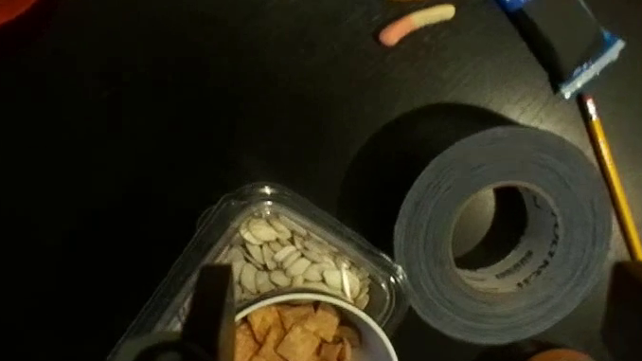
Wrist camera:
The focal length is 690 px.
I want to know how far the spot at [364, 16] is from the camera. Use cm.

It's 47.7 centimeters away.

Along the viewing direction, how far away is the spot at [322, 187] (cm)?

49.4 centimeters or so.

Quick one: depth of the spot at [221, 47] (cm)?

That's 46.4 centimeters.

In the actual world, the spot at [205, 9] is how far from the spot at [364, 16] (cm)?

roughly 10.7 centimeters

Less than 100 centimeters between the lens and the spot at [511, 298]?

yes

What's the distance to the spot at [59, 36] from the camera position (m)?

Estimated at 0.445 meters.

